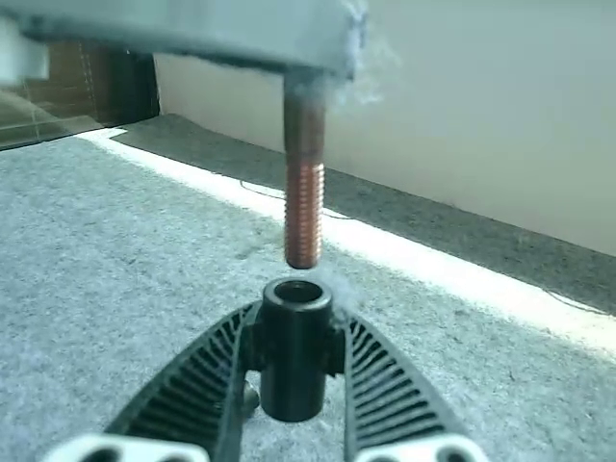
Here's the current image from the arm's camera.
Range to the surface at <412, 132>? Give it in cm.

It's about 49.9 centimetres away.

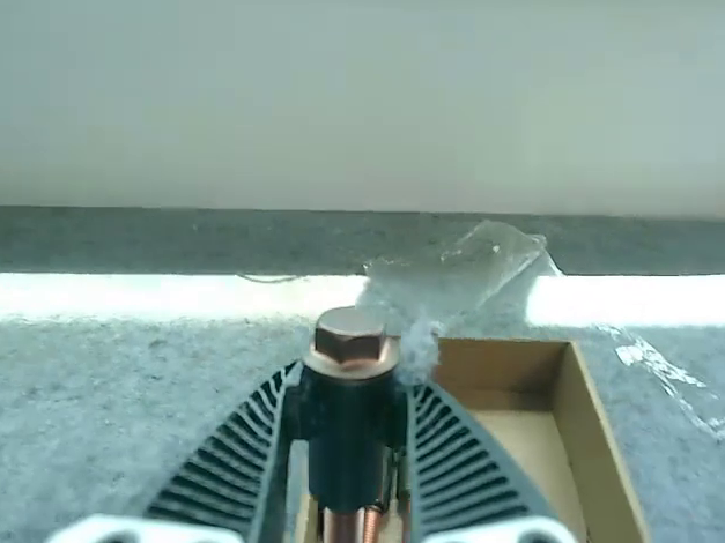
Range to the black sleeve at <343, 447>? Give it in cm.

It's about 11.7 centimetres away.

